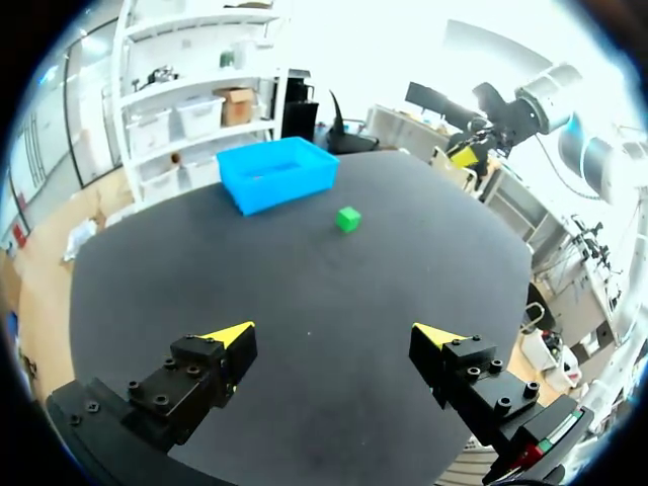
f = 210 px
pixel (284, 257) or pixel (345, 399) nearer to camera
Answer in a sentence.
=> When pixel (284, 257) and pixel (345, 399) are compared by distance to the camera, the closer is pixel (345, 399).
I want to know how far pixel (210, 288) is from the camera. Tell me briefly.
=> The camera depth at pixel (210, 288) is 25.8 cm.
I want to know how far pixel (385, 189) is from the camera. Tell me briefly.
=> Looking through the camera, pixel (385, 189) is about 54.0 cm away.
Need depth of pixel (382, 350) from the camera. Tell me briefly.
=> The picture puts pixel (382, 350) at a depth of 25.0 cm.
Pixel (345, 399) to pixel (382, 350), how far? Tell me briefly.
=> From pixel (345, 399) to pixel (382, 350) it is 8.1 cm.
Is it pixel (348, 390) or pixel (268, 414) that's farther from the camera? Answer in a sentence.
=> Between pixel (268, 414) and pixel (348, 390), the one that lies farther from the camera is pixel (348, 390).
Taking depth into account, what's the distance between pixel (210, 288) and pixel (348, 390)? Tell me briefly.
=> As the crow flies, pixel (210, 288) to pixel (348, 390) is 22.4 cm.
How far from pixel (284, 257) is pixel (268, 414)? Answer in a sentence.
=> In the real scene, pixel (268, 414) and pixel (284, 257) are separated by 22.4 cm, point to point.
